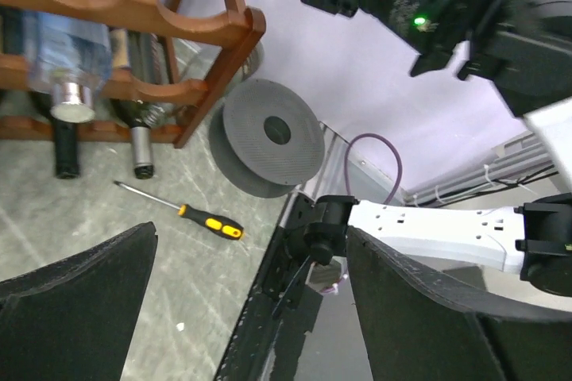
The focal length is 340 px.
If you spun the picture half a turn, which of the silver cap at [72, 110] or the bottle at [67, 45] would sit lower in the frame?
[a] the silver cap
[b] the bottle
[b] the bottle

Is nudging the silver cap at [72, 110] to the right in the camera frame the way to close the gap between it and the gripper?
[a] yes
[b] no
[a] yes

Scanning the photo bottom row first and moving up, which gets encountered later, the bottle at [67, 45] or the silver cap at [72, 110]?
[a] the silver cap
[b] the bottle
[b] the bottle

